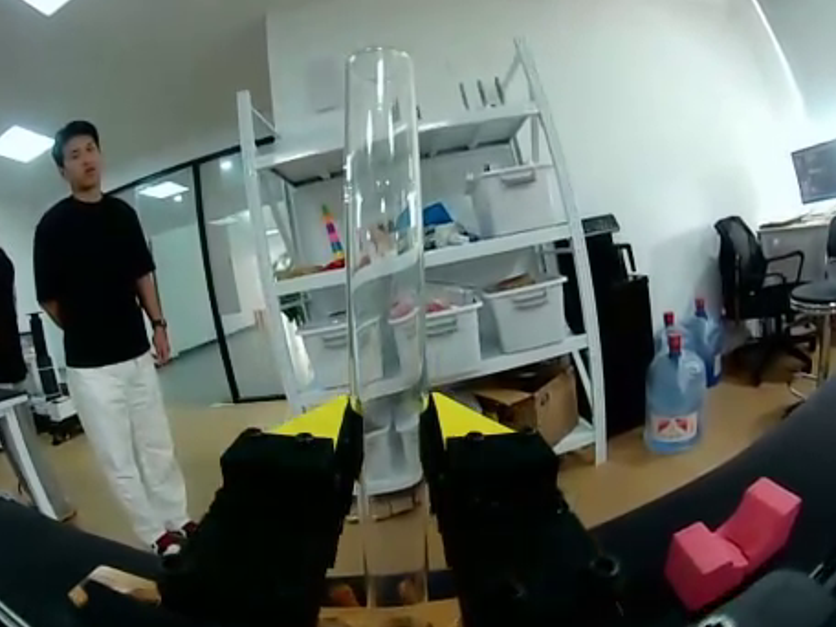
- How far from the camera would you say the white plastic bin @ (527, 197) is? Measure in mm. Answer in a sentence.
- The white plastic bin @ (527, 197) is at a depth of 1317 mm.
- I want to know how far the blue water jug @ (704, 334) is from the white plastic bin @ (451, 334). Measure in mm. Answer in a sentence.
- The direct distance between the blue water jug @ (704, 334) and the white plastic bin @ (451, 334) works out to 1371 mm.
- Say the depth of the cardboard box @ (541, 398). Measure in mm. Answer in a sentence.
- From the lens, the cardboard box @ (541, 398) is about 1263 mm away.
